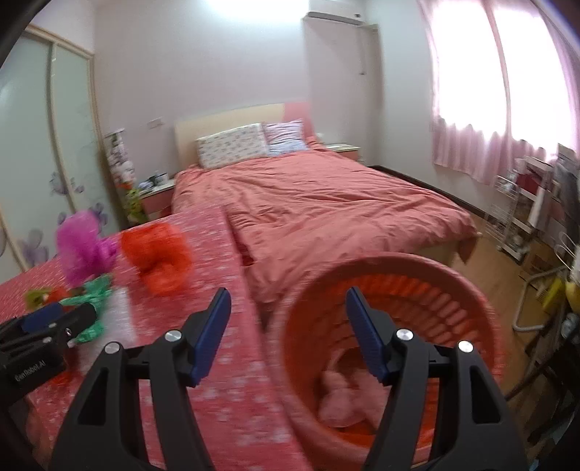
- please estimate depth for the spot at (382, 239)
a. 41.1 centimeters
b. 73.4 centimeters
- b. 73.4 centimeters
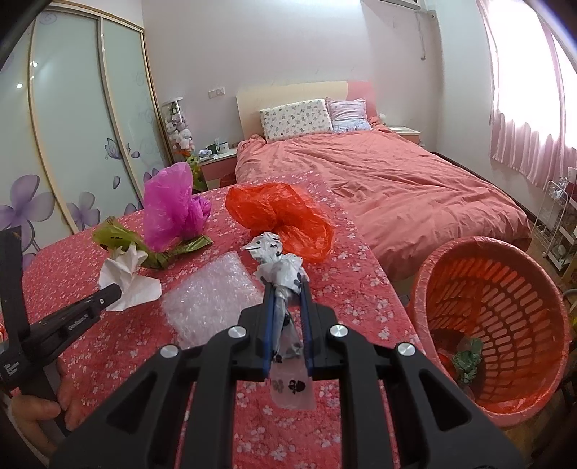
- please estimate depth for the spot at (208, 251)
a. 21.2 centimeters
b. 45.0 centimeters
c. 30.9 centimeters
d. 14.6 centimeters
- c. 30.9 centimeters
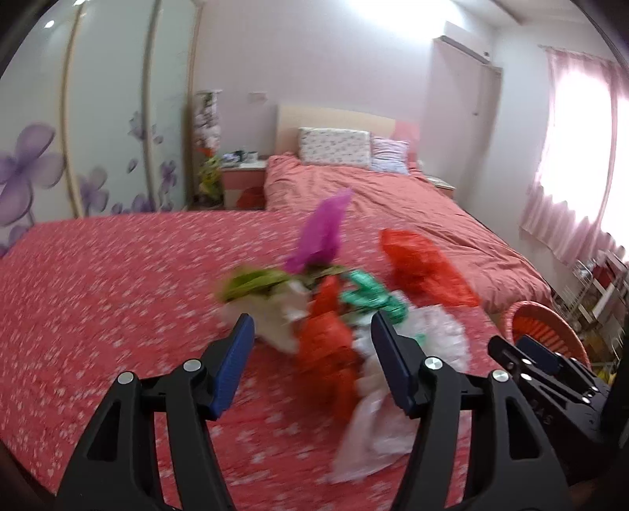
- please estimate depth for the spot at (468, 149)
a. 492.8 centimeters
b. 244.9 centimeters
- b. 244.9 centimeters
